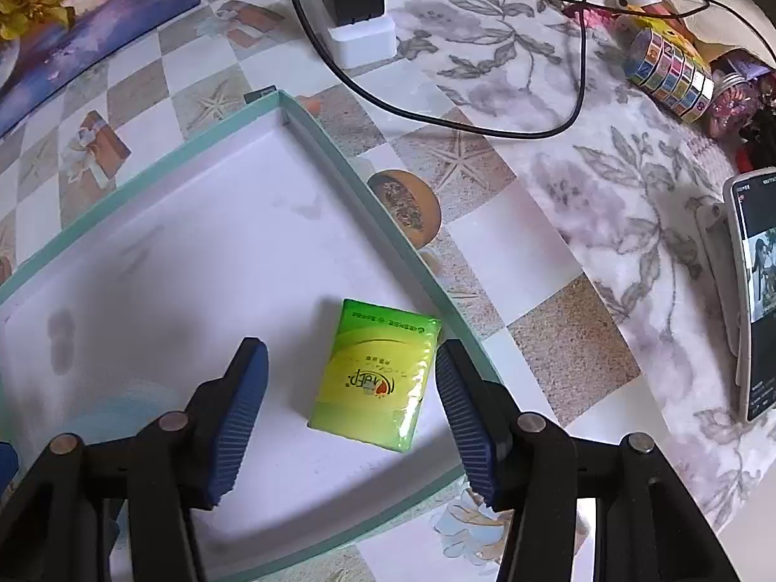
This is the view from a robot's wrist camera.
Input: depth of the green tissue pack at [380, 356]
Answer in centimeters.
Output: Around 16.8 cm
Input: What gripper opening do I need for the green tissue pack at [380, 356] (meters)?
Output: Around 0.045 m
